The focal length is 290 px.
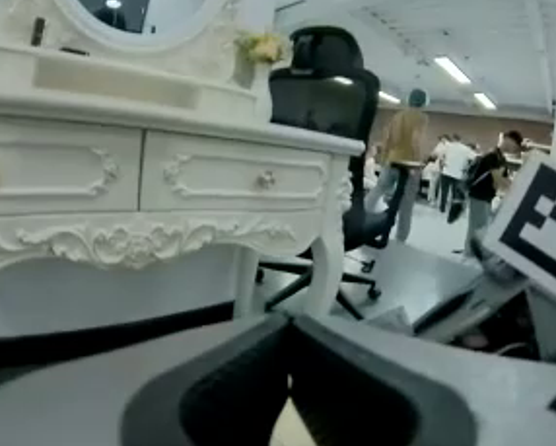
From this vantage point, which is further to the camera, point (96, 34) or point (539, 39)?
point (539, 39)

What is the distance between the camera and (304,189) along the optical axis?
0.565 metres

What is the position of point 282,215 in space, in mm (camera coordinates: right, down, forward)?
(9, -14, 558)

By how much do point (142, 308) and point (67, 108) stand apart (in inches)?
30.37

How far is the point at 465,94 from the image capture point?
14.853 feet

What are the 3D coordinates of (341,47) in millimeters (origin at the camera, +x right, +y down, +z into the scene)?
(207, -573, 840)

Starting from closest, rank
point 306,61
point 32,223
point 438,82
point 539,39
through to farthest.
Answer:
1. point 32,223
2. point 306,61
3. point 539,39
4. point 438,82

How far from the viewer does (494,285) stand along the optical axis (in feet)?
0.516

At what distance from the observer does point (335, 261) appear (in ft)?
2.369

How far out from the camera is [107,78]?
0.537 meters

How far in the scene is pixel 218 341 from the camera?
0.091m

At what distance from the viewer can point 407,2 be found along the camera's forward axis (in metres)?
2.517

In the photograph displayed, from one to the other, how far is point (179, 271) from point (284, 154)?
632 millimetres

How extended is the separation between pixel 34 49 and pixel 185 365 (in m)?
0.676

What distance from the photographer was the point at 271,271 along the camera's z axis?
5.264 ft

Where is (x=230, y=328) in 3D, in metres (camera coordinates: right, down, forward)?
(-0.017, 0.037, 0.102)

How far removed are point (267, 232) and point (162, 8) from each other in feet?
2.221

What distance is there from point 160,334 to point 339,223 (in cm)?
72.1

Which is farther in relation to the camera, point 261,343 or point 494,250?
point 494,250

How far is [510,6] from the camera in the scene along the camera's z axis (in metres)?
1.935

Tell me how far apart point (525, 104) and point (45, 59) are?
7029 mm

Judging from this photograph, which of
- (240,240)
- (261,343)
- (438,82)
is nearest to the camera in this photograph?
(261,343)

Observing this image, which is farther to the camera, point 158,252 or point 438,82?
point 438,82
